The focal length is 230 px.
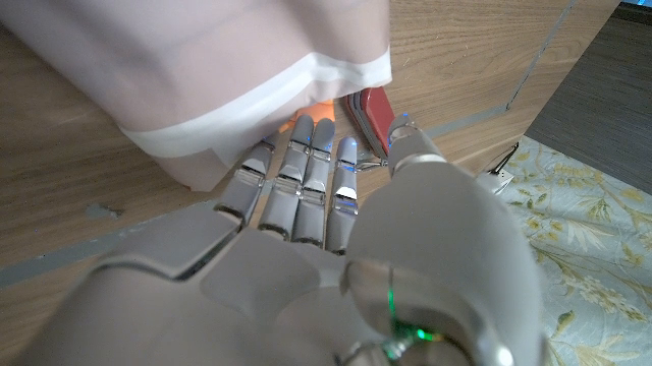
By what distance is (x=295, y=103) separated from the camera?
142mm

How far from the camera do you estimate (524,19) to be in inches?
12.09

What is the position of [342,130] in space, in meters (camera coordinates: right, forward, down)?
(0.014, 0.252, -0.062)

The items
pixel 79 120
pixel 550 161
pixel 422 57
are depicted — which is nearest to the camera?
pixel 79 120

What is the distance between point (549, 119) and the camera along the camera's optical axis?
1.461 meters

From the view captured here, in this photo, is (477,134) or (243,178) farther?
(477,134)

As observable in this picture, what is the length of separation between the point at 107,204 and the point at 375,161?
0.272 meters

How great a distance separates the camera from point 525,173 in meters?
0.696

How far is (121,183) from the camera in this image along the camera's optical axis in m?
0.167

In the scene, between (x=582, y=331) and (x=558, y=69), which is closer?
(x=582, y=331)

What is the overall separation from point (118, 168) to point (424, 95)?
1.037 feet

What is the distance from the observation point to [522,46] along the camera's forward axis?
344mm

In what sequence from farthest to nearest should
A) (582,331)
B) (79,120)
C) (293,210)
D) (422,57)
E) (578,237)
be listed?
(578,237) → (582,331) → (422,57) → (79,120) → (293,210)

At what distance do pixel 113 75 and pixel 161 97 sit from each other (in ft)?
0.057

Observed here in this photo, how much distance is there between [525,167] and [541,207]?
132 millimetres

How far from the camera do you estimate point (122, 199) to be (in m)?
0.174

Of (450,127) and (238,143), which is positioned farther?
(450,127)

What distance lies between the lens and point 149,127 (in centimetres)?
11.5

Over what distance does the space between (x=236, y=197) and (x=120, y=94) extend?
0.070 metres

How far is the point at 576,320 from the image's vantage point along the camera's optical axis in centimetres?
37.4

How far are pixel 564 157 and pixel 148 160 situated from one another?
1.005m

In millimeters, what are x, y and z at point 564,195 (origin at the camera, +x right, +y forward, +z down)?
(665, 641, 13)

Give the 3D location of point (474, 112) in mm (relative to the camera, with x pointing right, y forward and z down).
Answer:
(249, 391, -126)
